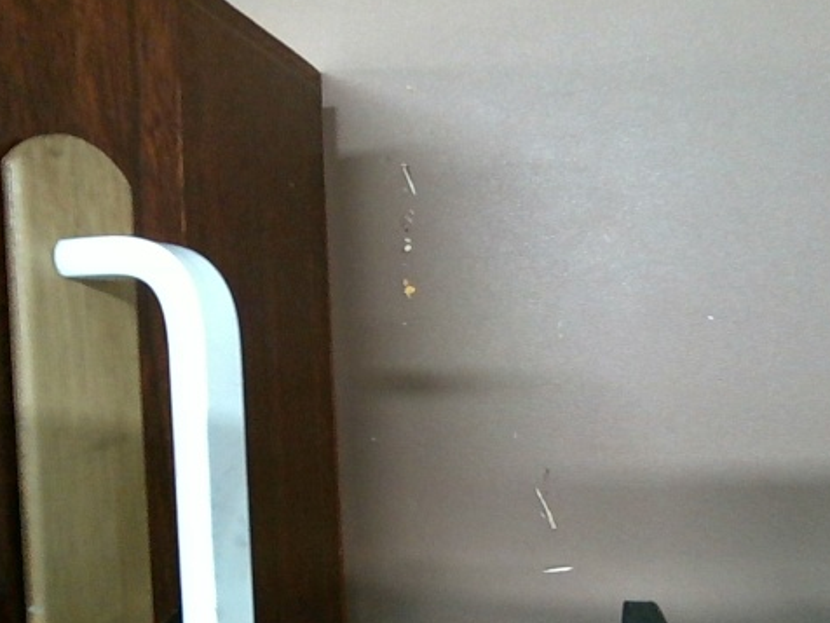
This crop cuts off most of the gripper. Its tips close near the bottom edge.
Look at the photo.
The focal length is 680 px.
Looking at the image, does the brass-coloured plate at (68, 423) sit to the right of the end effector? Nope.
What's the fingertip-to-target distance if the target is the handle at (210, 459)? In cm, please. 7
